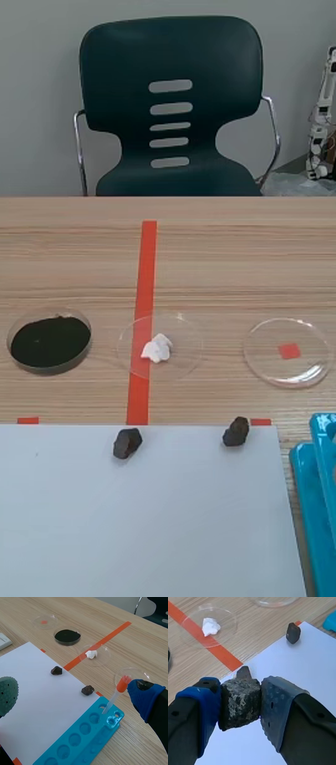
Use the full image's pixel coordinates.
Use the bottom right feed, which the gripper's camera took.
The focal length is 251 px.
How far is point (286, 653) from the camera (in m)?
0.342
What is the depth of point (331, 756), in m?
0.087
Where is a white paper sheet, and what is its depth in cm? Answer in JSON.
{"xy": [317, 691], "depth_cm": 30.0}
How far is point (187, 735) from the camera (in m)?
0.104
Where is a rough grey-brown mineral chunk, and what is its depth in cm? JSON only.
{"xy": [238, 700], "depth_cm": 13.7}
